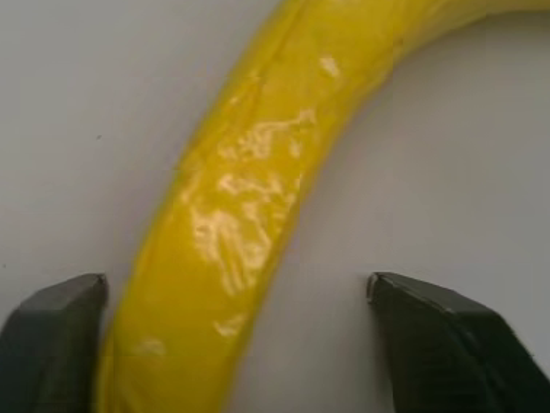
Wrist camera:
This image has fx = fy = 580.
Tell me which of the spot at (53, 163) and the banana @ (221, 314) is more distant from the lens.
The spot at (53, 163)
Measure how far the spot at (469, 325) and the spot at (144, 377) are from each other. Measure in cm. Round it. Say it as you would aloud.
Four centimetres
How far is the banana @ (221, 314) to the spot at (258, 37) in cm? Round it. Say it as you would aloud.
Four centimetres
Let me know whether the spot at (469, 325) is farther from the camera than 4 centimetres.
Yep
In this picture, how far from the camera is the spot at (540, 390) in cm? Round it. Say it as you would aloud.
Seven centimetres
